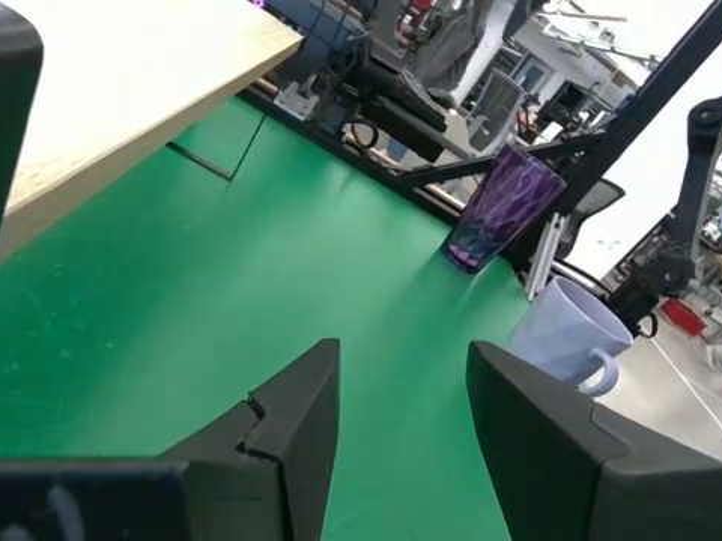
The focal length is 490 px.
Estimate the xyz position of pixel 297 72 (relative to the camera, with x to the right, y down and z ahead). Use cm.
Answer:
(-9.8, -30.3, 74.8)

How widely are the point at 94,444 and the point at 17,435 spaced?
0.030 m

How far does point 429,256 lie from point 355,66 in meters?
0.283

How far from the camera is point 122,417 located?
23.4cm

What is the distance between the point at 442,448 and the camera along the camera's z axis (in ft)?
1.125

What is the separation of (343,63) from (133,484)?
0.716 metres

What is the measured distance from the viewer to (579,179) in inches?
28.82

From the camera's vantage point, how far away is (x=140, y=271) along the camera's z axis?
31.8 cm

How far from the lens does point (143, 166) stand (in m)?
0.419

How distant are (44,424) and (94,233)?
0.149 m

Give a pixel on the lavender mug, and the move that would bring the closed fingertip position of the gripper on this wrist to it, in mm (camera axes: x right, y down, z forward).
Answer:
[572, 334], offset (183, 38, 334)

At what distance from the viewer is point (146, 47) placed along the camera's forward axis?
0.179m

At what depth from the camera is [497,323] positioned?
0.570 metres

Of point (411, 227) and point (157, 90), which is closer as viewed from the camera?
point (157, 90)

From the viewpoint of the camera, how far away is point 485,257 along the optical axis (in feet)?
2.139

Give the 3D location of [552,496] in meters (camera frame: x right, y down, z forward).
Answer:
(0.027, 0.032, 0.068)

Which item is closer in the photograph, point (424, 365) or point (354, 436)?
point (354, 436)

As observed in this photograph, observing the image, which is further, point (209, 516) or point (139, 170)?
point (139, 170)
